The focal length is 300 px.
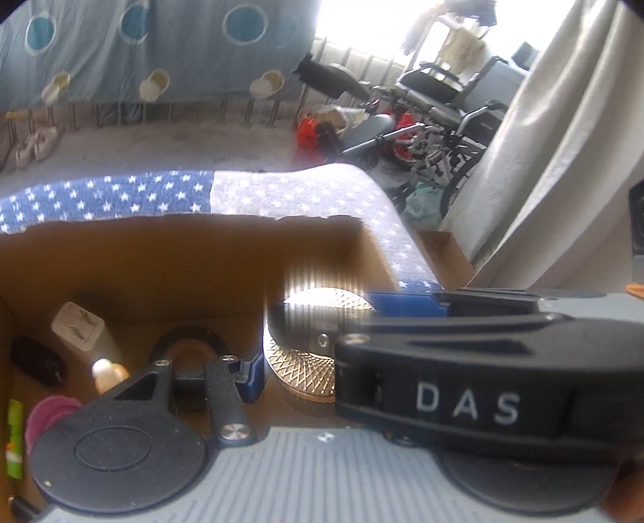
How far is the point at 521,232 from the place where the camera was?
83.2cm

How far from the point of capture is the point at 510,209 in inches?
34.48

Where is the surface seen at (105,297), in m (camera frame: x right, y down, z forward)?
(-0.163, 0.017, 0.181)

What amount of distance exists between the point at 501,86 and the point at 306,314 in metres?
1.690

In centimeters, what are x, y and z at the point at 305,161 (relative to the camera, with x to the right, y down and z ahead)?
(-9.4, -58.8, 149.5)

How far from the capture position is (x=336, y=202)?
423mm

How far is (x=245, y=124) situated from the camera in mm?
1590

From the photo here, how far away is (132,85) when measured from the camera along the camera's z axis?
108.8 centimetres

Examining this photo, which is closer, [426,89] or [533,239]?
[533,239]

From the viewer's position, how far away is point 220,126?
1.500 m

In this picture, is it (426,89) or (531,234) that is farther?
(426,89)

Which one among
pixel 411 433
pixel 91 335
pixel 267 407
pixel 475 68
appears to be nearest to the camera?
pixel 411 433

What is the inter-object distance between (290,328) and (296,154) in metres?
1.545

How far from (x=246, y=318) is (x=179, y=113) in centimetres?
165.8

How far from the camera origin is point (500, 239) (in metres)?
0.949

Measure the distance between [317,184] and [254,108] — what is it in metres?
1.441

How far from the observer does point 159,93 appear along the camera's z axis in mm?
1195

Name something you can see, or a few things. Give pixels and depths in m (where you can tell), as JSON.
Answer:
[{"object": "dropper bottle", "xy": [107, 372], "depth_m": 0.104}, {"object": "dark round tin", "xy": [187, 348], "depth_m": 0.213}, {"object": "white power adapter", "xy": [81, 328], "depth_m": 0.151}, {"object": "pink lid", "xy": [44, 416]}, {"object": "curtain", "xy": [564, 141], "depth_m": 0.590}, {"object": "jar", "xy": [306, 362], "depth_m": 0.117}]
